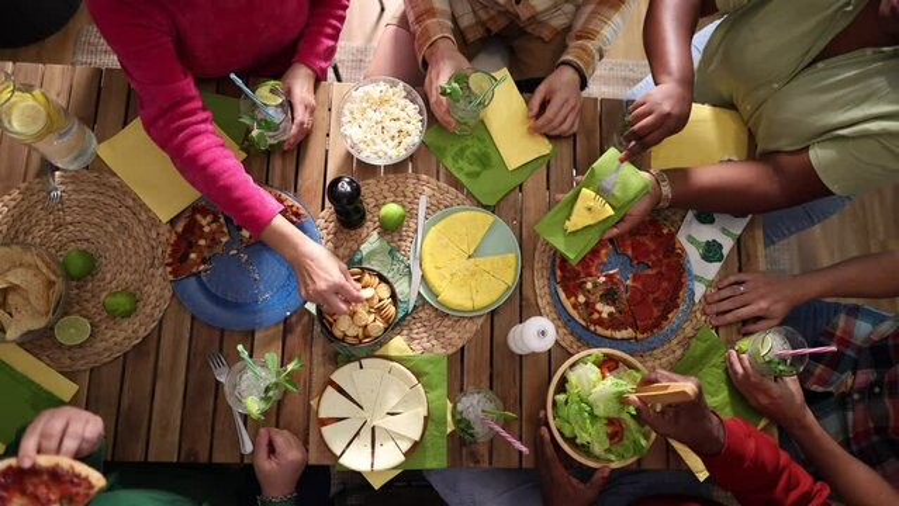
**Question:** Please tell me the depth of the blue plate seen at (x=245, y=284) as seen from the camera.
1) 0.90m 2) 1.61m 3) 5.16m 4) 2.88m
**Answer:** 2

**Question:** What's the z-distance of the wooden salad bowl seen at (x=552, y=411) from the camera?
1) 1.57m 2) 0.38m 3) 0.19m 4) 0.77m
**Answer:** 1

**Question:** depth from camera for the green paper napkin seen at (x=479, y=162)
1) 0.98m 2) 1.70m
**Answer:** 2

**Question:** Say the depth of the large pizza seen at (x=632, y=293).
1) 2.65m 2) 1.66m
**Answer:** 2

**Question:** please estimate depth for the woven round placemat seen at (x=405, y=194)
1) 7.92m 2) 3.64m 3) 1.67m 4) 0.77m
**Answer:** 3

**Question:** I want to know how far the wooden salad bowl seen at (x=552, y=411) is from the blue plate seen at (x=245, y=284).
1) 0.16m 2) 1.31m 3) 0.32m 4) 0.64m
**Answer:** 4

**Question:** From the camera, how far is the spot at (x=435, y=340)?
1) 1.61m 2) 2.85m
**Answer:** 1

